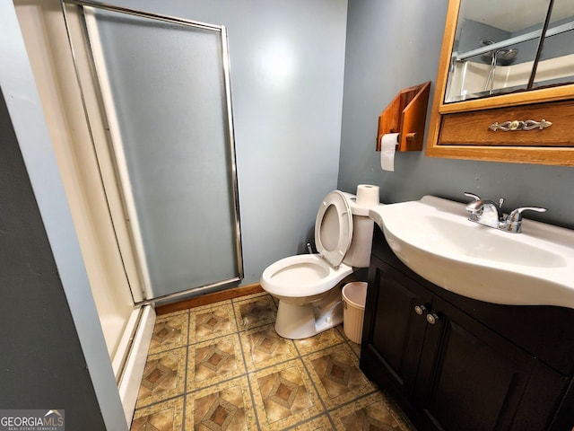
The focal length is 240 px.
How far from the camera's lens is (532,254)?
666 mm

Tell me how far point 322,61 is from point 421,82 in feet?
2.34

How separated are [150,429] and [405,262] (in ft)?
4.04

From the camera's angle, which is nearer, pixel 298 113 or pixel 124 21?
pixel 124 21

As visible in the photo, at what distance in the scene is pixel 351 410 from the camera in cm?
105

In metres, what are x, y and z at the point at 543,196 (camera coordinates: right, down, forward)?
(0.82, -0.06, 0.76)

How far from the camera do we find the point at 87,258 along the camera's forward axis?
1070 millimetres

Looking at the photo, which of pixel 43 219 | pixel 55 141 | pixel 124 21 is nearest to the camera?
pixel 43 219

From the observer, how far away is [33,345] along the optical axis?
56 centimetres

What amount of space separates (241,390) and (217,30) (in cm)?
182

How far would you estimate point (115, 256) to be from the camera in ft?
4.40

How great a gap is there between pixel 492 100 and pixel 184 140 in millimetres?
1388

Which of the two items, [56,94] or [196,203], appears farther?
[196,203]

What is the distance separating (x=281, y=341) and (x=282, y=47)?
5.86 ft

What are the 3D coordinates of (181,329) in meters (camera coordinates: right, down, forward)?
(-0.68, 0.74, 1.53)

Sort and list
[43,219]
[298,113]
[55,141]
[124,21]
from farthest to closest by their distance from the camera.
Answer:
1. [298,113]
2. [124,21]
3. [55,141]
4. [43,219]

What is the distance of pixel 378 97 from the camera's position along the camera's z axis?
4.47ft

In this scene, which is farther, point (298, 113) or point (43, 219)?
point (298, 113)

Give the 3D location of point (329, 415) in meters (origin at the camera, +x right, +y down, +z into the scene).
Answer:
(0.19, 0.87, 1.03)

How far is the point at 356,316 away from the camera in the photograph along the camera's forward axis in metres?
1.35

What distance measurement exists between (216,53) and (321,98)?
71 cm

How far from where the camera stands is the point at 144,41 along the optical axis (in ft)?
3.87

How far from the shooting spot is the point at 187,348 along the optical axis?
138 cm
